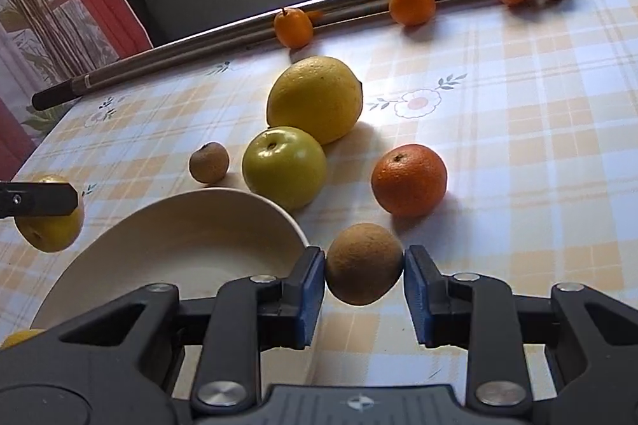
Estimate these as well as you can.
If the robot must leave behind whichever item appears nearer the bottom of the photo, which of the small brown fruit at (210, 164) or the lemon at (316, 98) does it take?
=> the lemon
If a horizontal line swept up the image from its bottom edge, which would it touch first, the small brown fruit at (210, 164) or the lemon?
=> the small brown fruit
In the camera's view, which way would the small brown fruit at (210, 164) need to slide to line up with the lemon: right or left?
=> right
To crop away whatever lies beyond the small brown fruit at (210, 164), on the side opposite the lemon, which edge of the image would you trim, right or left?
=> left
